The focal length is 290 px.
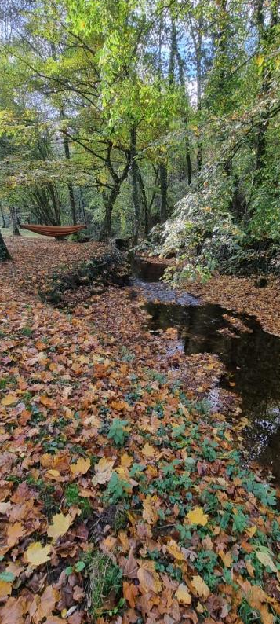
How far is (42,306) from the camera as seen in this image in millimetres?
5377

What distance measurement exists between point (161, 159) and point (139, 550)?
1022 centimetres

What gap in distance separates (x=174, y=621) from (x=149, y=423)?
4.58ft

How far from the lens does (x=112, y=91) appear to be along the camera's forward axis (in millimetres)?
2991

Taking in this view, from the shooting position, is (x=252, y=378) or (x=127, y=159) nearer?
(x=252, y=378)

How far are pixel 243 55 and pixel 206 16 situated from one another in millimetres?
2918

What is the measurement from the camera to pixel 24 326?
152 inches

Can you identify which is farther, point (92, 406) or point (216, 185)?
point (216, 185)

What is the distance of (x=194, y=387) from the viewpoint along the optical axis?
4073 mm

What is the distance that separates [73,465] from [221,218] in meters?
2.94

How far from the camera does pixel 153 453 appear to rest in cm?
237

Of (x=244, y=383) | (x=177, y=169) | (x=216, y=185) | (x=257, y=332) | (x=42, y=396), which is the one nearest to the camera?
(x=42, y=396)

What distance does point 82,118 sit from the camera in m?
8.68

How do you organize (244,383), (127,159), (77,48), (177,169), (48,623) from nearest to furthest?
(48,623) < (244,383) < (77,48) < (127,159) < (177,169)

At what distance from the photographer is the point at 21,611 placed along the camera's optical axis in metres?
1.29

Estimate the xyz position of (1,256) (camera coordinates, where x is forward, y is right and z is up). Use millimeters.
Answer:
(7201, -3470, 1400)

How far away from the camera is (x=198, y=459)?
2570 millimetres

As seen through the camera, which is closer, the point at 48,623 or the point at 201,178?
the point at 48,623

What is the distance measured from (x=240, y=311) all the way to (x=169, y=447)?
5.01 m

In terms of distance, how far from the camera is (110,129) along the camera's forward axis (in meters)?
3.78

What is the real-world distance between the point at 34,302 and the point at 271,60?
4.97m

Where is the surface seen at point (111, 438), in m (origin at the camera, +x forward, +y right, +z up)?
(2.37, -0.22, -1.01)

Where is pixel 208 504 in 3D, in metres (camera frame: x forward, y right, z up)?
(2.12, 0.48, -1.35)
